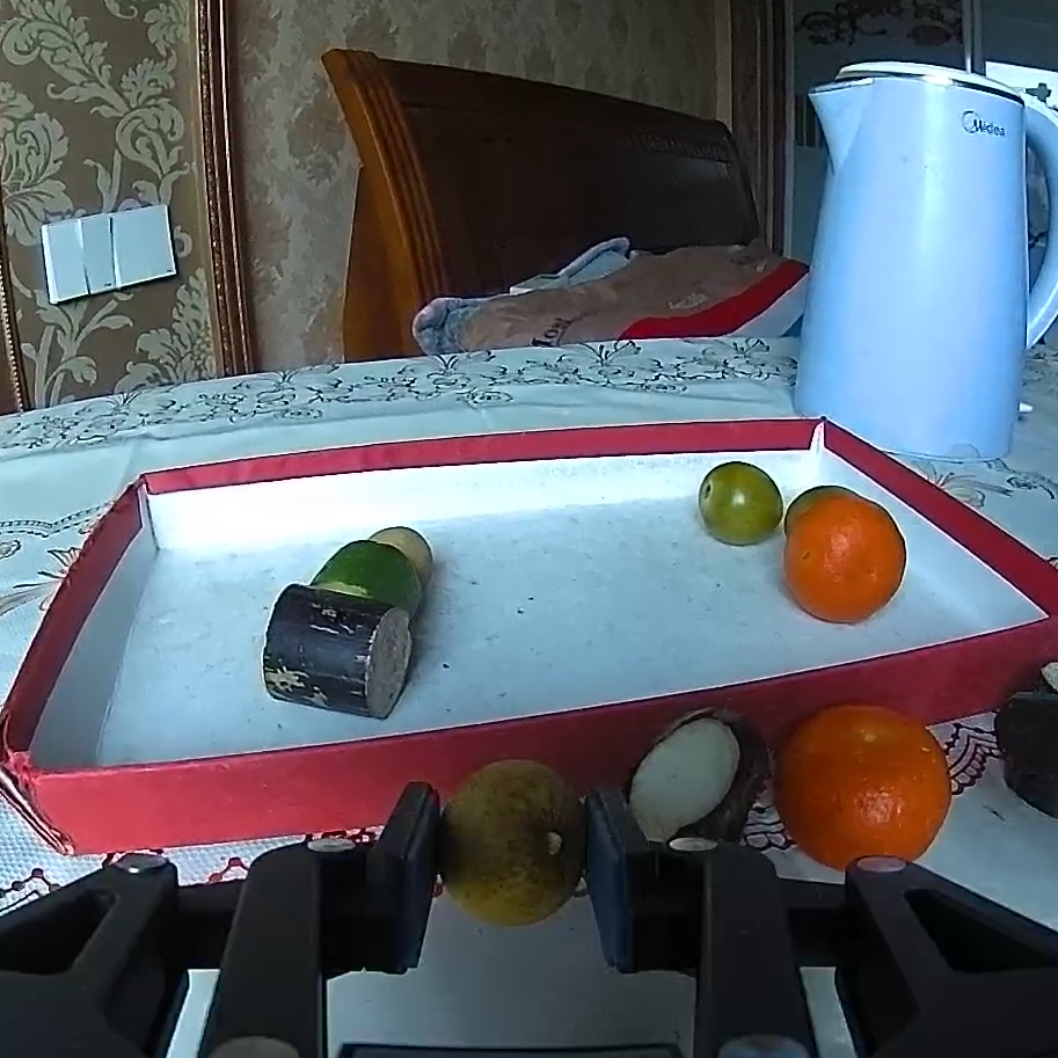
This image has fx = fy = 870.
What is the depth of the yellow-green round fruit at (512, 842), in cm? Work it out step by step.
Real size: about 2.8 cm
Edges: (509, 927), (516, 759)
Apparent size = sqrt((516 - 509)^2 + (927 - 759)^2) = 168 px
Distance from the camera = focal length * real size / apparent size = 870 * 2.8 / 168 = 14.5 cm
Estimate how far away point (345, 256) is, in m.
1.27
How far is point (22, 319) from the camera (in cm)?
78.7
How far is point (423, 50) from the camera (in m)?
1.28
